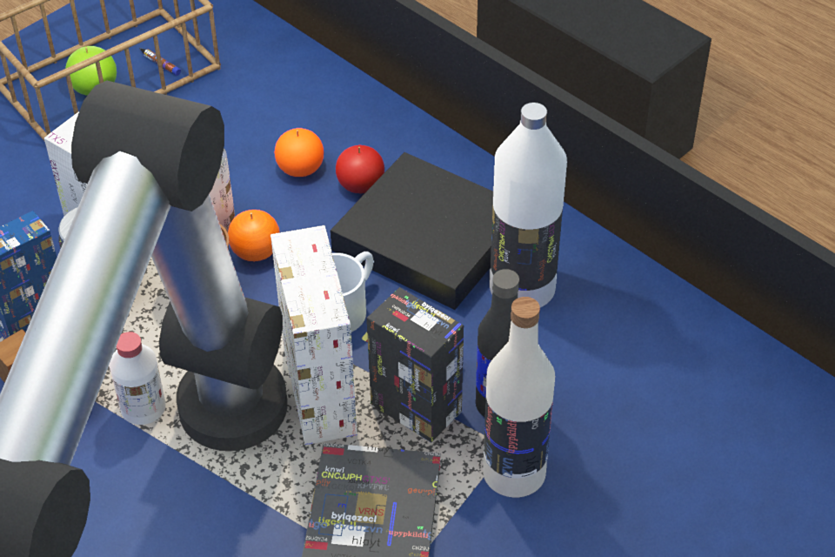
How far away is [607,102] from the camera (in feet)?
9.926

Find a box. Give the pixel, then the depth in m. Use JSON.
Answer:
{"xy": [422, 230], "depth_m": 2.060}

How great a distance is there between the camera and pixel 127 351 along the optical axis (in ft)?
5.948

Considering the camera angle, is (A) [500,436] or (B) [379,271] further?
(B) [379,271]

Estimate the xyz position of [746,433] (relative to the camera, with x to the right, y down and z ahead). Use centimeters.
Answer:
(40.4, 19.1, 188.3)

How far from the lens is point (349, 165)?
212.4 cm

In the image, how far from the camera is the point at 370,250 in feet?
6.689

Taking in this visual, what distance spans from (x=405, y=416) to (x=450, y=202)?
13.94 inches

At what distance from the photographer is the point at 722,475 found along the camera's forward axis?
1842 millimetres

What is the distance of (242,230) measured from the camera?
203.8 cm

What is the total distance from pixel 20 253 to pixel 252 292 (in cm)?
32.0

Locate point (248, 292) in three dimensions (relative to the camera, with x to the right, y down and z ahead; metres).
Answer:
(-0.225, 0.019, 2.044)

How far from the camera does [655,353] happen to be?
77.51 inches

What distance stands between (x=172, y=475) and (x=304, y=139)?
0.545 m

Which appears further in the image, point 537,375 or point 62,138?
point 62,138

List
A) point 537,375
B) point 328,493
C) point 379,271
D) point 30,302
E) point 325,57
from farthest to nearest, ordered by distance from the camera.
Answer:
point 325,57 → point 379,271 → point 30,302 → point 328,493 → point 537,375

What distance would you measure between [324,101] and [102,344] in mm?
987

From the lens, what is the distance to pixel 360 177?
212.3 cm
